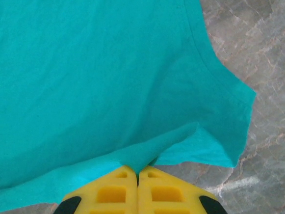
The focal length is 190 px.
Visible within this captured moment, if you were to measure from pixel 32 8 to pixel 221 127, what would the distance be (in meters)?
0.301

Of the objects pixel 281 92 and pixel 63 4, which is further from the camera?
pixel 63 4

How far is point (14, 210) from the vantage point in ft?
1.022

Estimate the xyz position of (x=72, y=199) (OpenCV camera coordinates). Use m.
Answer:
(-0.023, 0.030, 0.062)

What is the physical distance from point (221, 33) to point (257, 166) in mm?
141

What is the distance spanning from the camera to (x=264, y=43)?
0.188m

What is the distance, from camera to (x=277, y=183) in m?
0.194

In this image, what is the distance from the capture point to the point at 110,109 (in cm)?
24.2

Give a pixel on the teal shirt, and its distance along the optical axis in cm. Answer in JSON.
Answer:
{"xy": [78, 60], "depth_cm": 25.2}

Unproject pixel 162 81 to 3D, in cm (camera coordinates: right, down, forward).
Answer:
(2.2, -2.9, 21.9)

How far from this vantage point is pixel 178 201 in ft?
0.232

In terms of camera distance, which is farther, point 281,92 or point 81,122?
point 81,122

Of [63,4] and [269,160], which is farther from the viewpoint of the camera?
[63,4]

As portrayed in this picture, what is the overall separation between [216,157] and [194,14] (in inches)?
5.91

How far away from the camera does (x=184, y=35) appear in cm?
20.8

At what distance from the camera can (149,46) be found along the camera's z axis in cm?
22.1

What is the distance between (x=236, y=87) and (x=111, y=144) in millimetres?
160

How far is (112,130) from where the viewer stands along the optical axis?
0.242 meters
